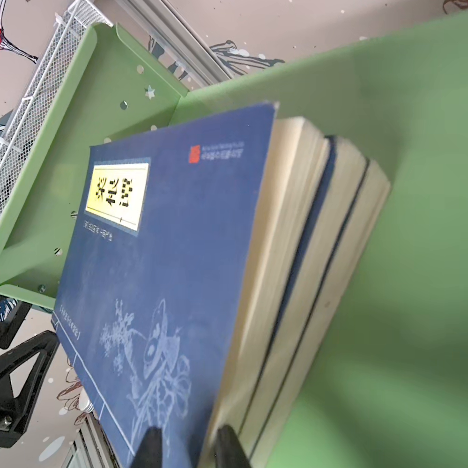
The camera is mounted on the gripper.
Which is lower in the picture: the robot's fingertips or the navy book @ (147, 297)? the robot's fingertips
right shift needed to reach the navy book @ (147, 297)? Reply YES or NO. NO
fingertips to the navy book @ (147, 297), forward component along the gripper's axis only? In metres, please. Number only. 0.050
